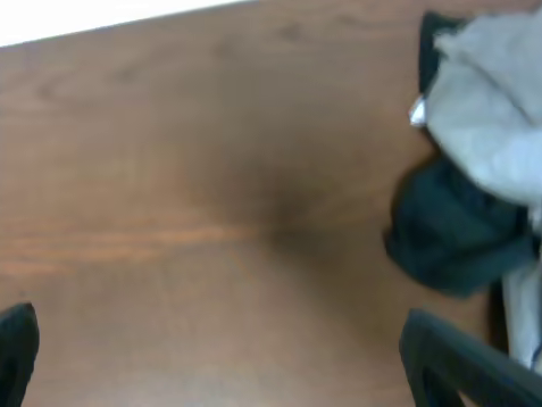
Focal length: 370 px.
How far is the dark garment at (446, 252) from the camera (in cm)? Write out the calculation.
Real size ≈ 9.9 cm
Edges: (425, 285), (485, 192)
Size in the image = √((485 − 425)² + (285 − 192)²) = 111 px
Distance from the camera = focal length × real size / size in the image = 370 × 9.9 / 111 = 33.0 cm
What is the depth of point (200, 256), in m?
0.364
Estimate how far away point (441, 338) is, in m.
0.079
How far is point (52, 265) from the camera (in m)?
0.376
